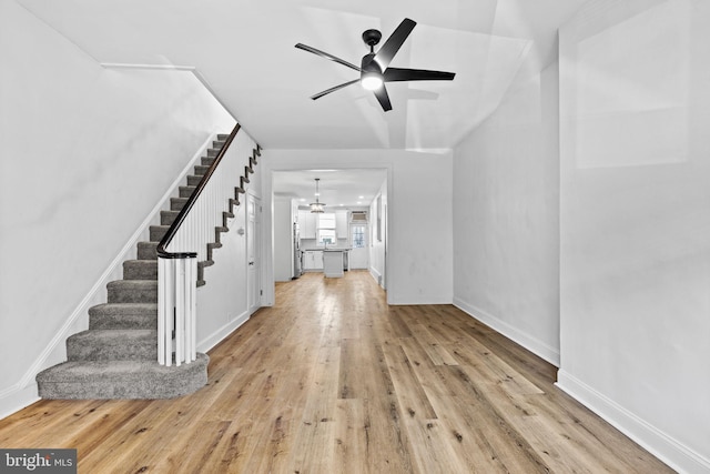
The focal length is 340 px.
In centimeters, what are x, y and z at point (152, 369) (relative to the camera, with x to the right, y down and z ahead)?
(-155, 101, 257)

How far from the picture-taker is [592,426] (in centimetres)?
206

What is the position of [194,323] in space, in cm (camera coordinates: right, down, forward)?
(-132, 71, 277)

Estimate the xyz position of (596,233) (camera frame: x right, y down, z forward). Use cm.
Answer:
(163, -2, 227)

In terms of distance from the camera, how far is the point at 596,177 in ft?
7.43

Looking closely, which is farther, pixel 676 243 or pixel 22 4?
pixel 22 4

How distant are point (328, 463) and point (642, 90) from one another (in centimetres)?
272

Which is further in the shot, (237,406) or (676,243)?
(237,406)

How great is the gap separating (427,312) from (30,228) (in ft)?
15.6

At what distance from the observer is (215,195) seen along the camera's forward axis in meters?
3.89

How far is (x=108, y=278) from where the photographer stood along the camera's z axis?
10.7 feet

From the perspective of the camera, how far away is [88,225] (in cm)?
303

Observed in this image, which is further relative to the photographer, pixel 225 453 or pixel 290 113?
pixel 290 113

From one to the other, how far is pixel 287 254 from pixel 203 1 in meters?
8.34

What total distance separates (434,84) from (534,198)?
1591mm

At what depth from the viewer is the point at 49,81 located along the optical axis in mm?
2613

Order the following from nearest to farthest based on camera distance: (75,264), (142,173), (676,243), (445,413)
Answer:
(676,243) < (445,413) < (75,264) < (142,173)

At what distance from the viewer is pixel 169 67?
10.5 feet

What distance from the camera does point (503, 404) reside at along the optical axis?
2346 mm

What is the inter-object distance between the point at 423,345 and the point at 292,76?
3134 millimetres

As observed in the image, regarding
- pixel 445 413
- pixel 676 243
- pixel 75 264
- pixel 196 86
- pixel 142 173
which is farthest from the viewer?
pixel 196 86

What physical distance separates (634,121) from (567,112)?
613mm

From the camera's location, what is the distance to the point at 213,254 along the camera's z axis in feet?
12.6
